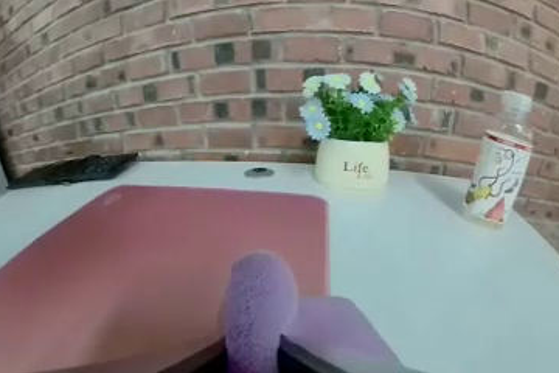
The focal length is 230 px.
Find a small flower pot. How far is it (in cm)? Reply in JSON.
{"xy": [354, 165], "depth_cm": 33.9}
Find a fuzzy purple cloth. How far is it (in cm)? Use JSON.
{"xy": [261, 296], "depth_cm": 9.7}
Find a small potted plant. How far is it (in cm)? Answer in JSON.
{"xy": [351, 122], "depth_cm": 31.6}
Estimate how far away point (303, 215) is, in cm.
29.5
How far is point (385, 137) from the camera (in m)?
0.319
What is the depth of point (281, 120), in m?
0.468
